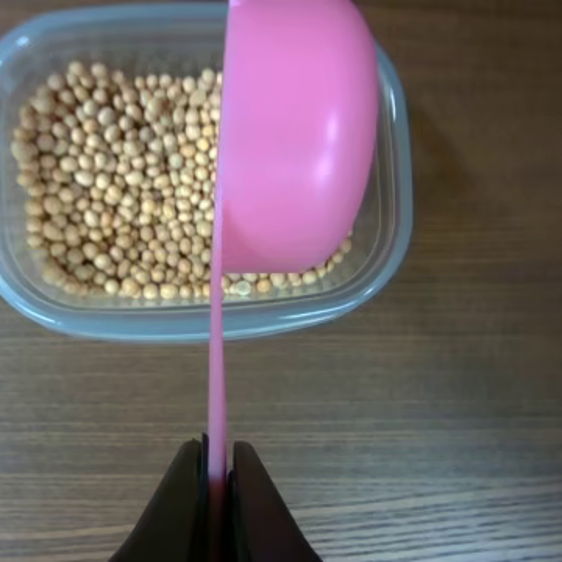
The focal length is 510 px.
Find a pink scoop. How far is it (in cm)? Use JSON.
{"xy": [302, 85], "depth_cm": 10.1}
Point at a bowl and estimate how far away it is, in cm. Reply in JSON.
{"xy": [145, 38], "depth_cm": 18.5}
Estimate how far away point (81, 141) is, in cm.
20.6
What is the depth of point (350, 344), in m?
0.26
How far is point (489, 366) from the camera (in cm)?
27.2
